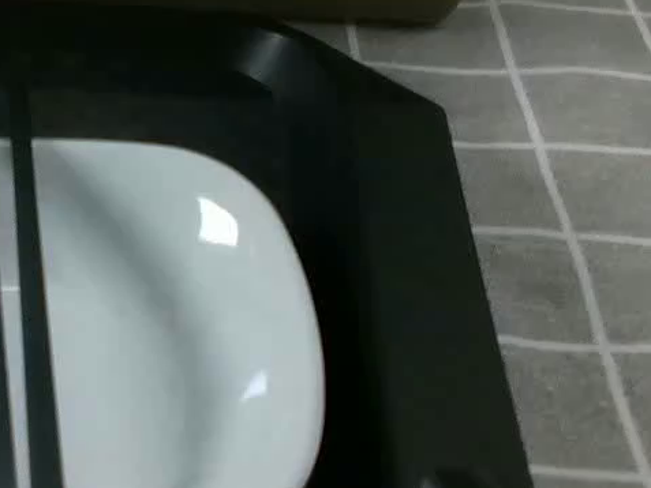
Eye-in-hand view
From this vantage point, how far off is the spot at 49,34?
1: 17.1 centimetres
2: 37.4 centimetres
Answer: 2: 37.4 centimetres
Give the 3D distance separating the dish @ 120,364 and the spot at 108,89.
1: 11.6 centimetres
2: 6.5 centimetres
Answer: 1: 11.6 centimetres
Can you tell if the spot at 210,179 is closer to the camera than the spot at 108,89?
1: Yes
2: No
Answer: 1: Yes
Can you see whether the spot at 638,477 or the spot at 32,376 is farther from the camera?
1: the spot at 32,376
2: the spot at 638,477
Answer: 2: the spot at 638,477
